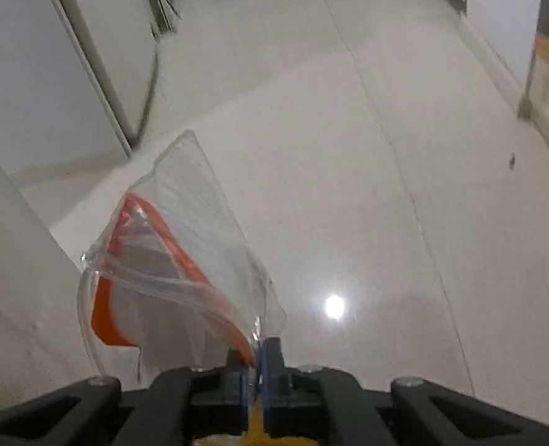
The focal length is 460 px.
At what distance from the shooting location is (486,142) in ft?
3.420

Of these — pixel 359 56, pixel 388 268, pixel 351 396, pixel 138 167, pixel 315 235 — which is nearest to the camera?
pixel 351 396

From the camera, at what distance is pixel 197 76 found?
1.425 metres

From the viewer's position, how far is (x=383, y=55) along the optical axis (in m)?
1.336

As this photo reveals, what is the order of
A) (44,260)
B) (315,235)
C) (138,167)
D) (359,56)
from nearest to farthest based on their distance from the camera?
1. (44,260)
2. (315,235)
3. (138,167)
4. (359,56)

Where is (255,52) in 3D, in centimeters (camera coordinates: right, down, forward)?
(-6.1, -56.3, 145.7)

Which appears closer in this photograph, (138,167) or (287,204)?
(287,204)

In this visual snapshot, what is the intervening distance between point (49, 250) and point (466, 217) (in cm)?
79.0

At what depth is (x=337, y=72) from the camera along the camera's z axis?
51.54 inches

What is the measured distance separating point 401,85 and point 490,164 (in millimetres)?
369

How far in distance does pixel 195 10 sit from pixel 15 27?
104.1cm

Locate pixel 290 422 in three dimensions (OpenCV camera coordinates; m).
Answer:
(0.004, 0.041, 0.090)

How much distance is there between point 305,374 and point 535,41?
3.652ft

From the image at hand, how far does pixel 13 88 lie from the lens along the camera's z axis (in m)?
0.986

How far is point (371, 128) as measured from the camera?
1130 mm

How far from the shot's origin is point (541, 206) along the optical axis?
90.1 centimetres

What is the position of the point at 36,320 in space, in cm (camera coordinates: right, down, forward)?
(-28.8, 11.7, 50.0)

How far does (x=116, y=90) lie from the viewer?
1107 mm

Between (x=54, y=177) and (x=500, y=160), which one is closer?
(x=500, y=160)

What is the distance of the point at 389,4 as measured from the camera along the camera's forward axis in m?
1.559

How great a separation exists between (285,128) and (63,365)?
834 mm

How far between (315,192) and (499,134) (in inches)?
19.73

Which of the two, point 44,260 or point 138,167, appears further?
point 138,167
